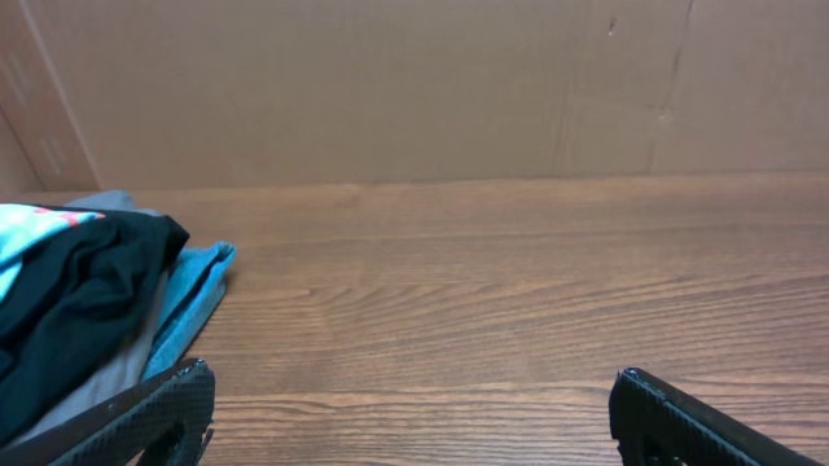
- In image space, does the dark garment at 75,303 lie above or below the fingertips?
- In the photo, the dark garment at 75,303 is above the fingertips.
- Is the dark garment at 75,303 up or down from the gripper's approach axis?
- Shift down.
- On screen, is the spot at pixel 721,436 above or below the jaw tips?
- The spot at pixel 721,436 appears below the jaw tips in the shot.
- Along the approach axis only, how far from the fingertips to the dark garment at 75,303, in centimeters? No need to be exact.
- 13 cm or so.
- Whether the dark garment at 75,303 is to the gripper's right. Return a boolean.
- False
